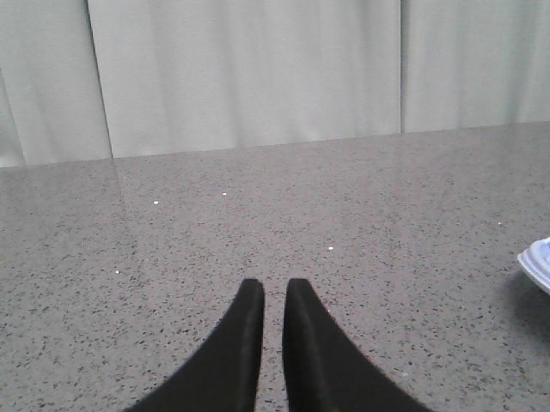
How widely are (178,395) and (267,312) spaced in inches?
8.17

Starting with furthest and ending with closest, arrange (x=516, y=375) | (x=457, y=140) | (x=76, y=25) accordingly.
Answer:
(x=457, y=140), (x=76, y=25), (x=516, y=375)

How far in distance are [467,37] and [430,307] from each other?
51.4cm

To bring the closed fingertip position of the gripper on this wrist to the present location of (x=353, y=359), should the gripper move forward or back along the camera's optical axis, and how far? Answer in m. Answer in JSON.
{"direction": "back", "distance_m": 0.040}

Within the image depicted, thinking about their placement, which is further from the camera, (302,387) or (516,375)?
(516,375)

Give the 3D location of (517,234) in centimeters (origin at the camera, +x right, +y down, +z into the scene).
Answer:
(19.2, 3.6, 34.0)

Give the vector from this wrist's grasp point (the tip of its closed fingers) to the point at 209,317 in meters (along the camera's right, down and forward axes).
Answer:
(-0.041, 0.047, 0.148)

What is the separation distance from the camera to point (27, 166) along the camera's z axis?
0.596 meters

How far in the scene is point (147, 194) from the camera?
47.0 cm

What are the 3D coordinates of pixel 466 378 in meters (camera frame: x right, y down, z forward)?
(0.094, 0.093, 0.210)

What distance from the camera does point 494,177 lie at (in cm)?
45.9

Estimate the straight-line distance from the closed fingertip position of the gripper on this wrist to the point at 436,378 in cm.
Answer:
13.8

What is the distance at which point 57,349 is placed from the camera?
24.5 centimetres

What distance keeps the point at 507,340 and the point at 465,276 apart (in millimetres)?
62

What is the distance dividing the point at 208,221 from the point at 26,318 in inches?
6.45

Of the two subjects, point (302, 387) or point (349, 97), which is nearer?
point (302, 387)

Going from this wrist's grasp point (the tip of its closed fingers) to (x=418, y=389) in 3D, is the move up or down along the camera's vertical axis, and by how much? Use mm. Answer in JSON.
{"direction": "down", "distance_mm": 63}

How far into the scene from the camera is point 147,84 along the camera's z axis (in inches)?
22.88

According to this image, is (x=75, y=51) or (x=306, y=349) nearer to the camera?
(x=306, y=349)

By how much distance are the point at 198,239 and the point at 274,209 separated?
8.5 cm

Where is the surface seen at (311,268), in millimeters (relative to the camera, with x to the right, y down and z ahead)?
(26, 58, 310)

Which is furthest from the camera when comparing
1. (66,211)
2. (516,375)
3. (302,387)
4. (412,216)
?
(66,211)

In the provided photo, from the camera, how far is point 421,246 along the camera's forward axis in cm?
33.0

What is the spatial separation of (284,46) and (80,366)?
0.494 metres

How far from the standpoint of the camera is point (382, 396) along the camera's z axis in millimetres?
65

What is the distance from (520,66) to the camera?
657mm

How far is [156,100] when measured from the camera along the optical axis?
1.940 feet
